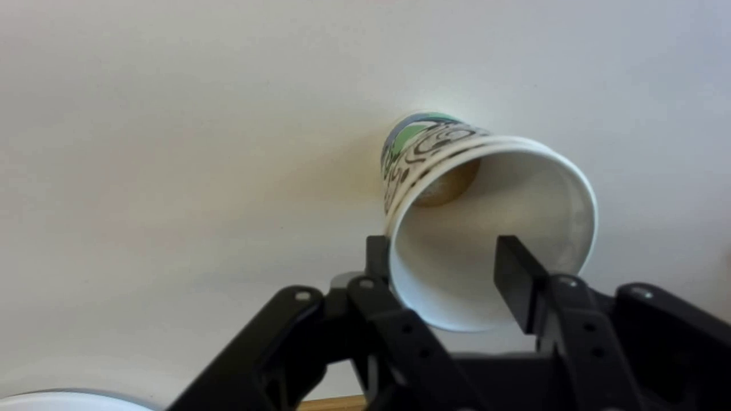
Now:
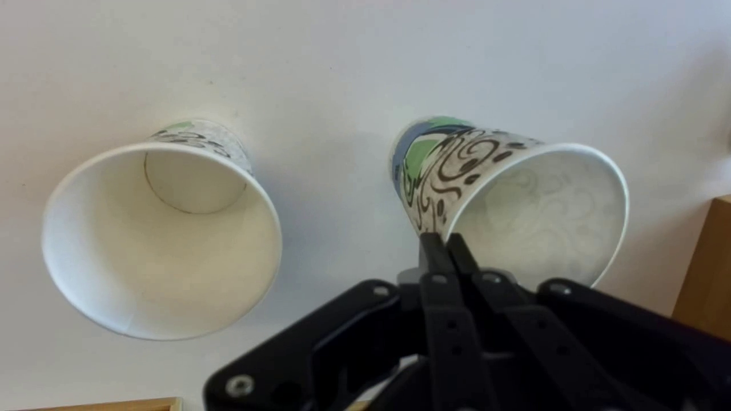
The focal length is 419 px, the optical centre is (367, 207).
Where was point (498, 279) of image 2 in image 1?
on the gripper
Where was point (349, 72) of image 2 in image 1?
[553, 88]
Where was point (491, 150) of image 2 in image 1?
moved
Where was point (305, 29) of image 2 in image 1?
[513, 55]
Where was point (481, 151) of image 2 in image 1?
moved
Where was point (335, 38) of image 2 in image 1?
[541, 58]
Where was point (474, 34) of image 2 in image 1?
[689, 24]
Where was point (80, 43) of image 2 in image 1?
[322, 105]
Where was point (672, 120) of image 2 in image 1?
out of view
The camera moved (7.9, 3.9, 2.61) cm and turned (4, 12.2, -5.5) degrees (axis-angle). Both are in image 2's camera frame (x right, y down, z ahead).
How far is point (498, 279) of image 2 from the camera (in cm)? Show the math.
Same point in image 1: it moves with the camera, so can't triangulate
Depth: about 12.7 cm
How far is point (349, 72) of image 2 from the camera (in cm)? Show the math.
Same point in image 1: (553, 88)
Lens distortion: small
Without the rotation = (553, 88) rotated by (-4, -12.2, 5.5) degrees = (460, 139)
Parallax in x = 460 - 349 = 111 px
Pixels from centre = 460 - 367 = 93 px
Depth = (focal length * move right - pixels from centre * move ahead) / parallax = (419 * 7.9 - 93 * 2.61) / 111 = (3310.1 - 242.73) / 111 = 3067.37 / 111 = 27.6 cm
